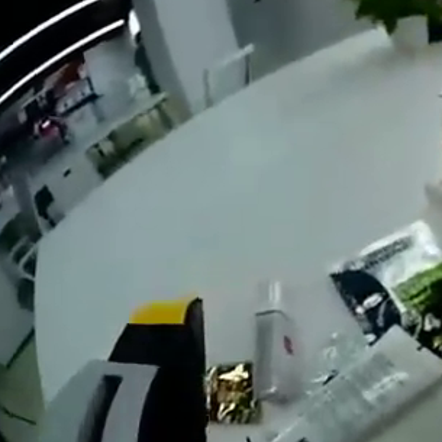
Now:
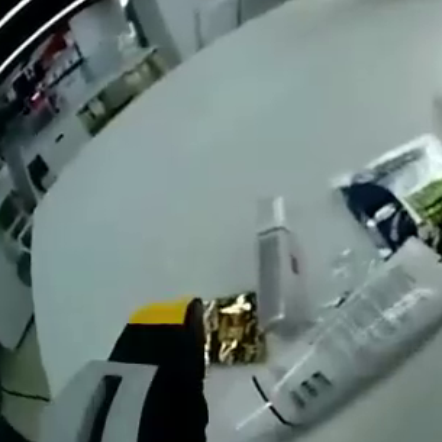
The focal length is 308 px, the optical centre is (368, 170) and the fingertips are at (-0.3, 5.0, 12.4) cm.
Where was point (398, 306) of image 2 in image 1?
[377, 389]
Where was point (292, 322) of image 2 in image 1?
[282, 395]
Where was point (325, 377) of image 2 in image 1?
out of view
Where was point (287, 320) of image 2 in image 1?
[278, 394]
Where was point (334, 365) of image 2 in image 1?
[318, 434]
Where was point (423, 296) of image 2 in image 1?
[401, 380]
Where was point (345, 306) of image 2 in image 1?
[331, 384]
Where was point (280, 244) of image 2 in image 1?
[275, 325]
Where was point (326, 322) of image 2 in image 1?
[314, 396]
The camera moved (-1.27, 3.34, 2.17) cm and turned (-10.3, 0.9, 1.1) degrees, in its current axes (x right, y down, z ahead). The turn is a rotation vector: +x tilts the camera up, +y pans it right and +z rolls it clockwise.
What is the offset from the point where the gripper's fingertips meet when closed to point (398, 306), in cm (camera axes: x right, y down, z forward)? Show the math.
Match in image 1: (377, 389)
Lens distortion: noticeable, but triangulation still works here
Corrected for the turn = (377, 389) rotated by (10.3, -0.9, -1.1) degrees = (375, 314)
Disparity in x = 375 − 398 = -23 px
Pixels from centre = 375 − 368 = 7 px
Depth = (focal length × move right − pixels from centre × move ahead) / disparity = (308 × (-1.27) − 7 × 2.17) / (-23) = (-391.16 − 15.19) / (-23) = -406.35 / (-23) = 17.7 cm
Right of the camera ≈ 1.9 cm
Down from the camera ≈ 8.5 cm
From the fingertips = (right, down, depth) − fingertips = (1.9, 8.5, 17.7) − (-0.3, 5.0, 12.4) = (2.2, 3.5, 5.3) cm
Is that point where the fingertips would close? no
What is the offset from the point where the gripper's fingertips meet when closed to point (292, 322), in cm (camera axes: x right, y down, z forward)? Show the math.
Match in image 1: (282, 395)
Lens distortion: too large to triangulate
Depth ≈ 19.2 cm
Right of the camera ≈ -5.3 cm
Down from the camera ≈ 10.7 cm
From the fingertips = (right, down, depth) − fingertips = (-5.3, 10.7, 19.2) − (-0.3, 5.0, 12.4) = (-5.0, 5.7, 6.8) cm
Is that point where the fingertips would close? no
